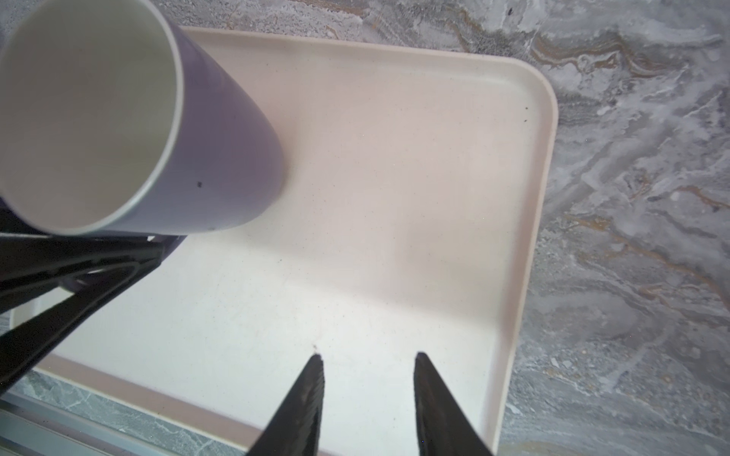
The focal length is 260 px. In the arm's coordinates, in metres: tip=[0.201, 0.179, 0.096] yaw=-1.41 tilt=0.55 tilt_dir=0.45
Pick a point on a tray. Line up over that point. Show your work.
Tray: pixel (394, 158)
Where the gripper would land: (385, 308)
Gap right in the image ≈ 0.008 m
Gap up in the image ≈ 0.097 m
Image right, in the arm's axes = (cos(yaw), sin(yaw)) = (cos(-1.41), sin(-1.41)) = (0.160, -0.987)
Image up, in the arm's axes = (-sin(yaw), cos(yaw)) = (0.987, 0.160)
Move = gap right * image right + gap up * image up = 0.008 * (0.160, -0.987) + 0.097 * (0.987, 0.160) = (0.097, 0.008) m
Goal = tip + move = (0.201, 0.179) + (0.097, 0.008) = (0.298, 0.187) m
Length of the move = sqrt(0.097^2 + 0.008^2) = 0.097 m
Lined up already (within 0.02 m)? 0.097 >= 0.02, so no
